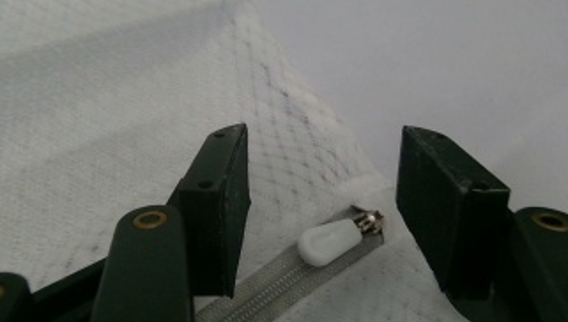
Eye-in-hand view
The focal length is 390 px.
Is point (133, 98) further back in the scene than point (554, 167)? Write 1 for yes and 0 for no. 0
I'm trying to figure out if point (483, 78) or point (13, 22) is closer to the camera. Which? point (13, 22)
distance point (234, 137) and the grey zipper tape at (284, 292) 0.048 m
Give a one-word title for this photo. Zipper
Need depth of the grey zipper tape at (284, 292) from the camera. 0.112 m
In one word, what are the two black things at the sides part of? gripper
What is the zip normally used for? opening and closing something
